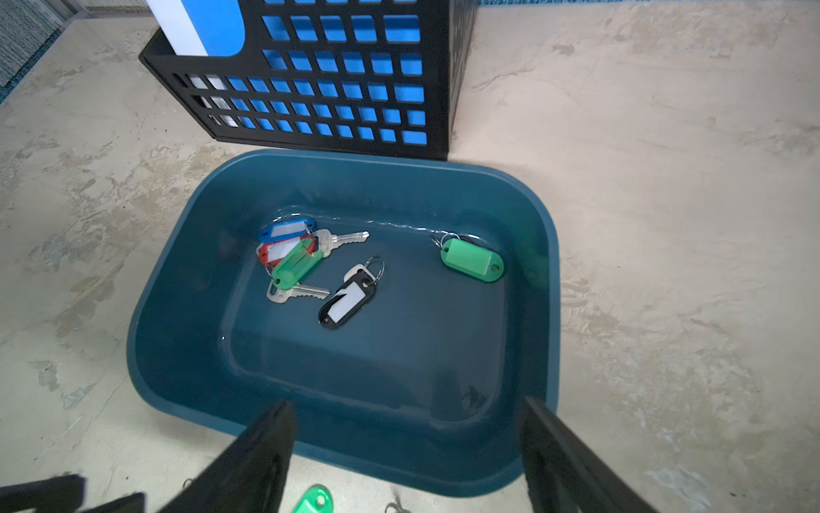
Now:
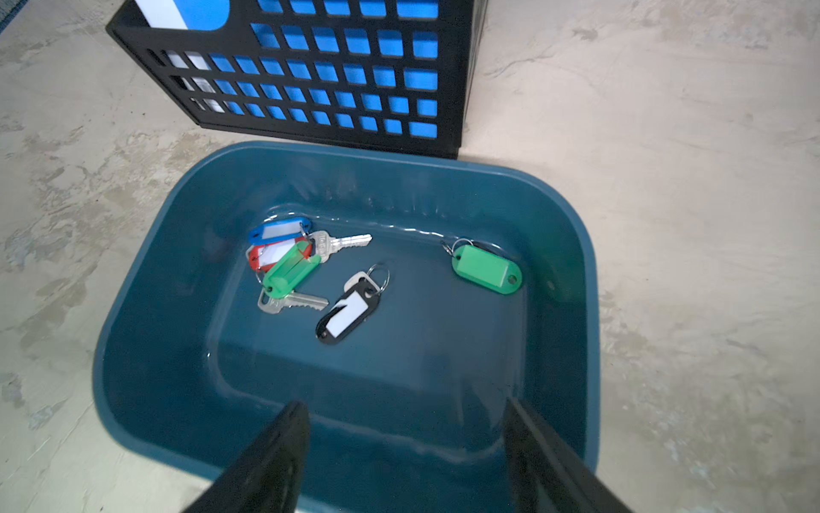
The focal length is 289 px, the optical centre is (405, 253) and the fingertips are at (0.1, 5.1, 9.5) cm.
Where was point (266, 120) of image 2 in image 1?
[275, 132]
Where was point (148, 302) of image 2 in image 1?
[170, 296]
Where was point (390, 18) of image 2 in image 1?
[380, 42]
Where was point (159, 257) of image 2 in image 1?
[180, 256]
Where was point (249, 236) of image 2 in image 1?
[259, 235]
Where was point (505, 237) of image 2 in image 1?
[487, 230]
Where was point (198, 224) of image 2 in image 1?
[213, 225]
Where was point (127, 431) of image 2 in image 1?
[162, 397]
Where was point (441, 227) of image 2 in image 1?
[431, 223]
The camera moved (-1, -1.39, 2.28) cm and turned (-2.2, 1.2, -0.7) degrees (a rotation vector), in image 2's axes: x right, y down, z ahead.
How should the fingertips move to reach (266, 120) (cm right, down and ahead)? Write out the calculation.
Same point in image 1: (275, 132)
Lens distortion: small
Corrected for the turn = (275, 132) rotated by (2.2, -1.2, 0.7) degrees = (267, 116)
Shift in y = 116 - 120 = -4 px, too small to triangulate
Depth ≈ 25.8 cm
Right of the camera ≈ -12.4 cm
Down from the camera ≈ -11.1 cm
From the fingertips = (right, down, depth) - fingertips = (-12.4, -11.1, 25.8) - (0.1, 5.1, 9.5) = (-12.5, -16.2, 16.3) cm
Between the fingers? no
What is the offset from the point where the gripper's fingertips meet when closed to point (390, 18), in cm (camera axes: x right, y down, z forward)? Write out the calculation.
Same point in image 1: (380, 42)
Lens distortion: small
Corrected for the turn = (380, 42) rotated by (2.2, -1.2, 0.7) degrees = (376, 24)
Shift in x = 376 - 390 = -14 px
Pixels from centre = 376 - 405 = -29 px
Depth = (focal length × move right - pixels from centre × move ahead) / shift = (289 × (-1) - (-29) × 2.28) / (-14) = (-289 - (-66.12)) / (-14) = -222.88 / (-14) = 15.9 cm
Right of the camera ≈ -0.8 cm
Down from the camera ≈ -12.1 cm
From the fingertips = (right, down, depth) - fingertips = (-0.8, -12.1, 15.9) - (0.1, 5.1, 9.5) = (-0.9, -17.2, 6.4) cm
Between the fingers? no
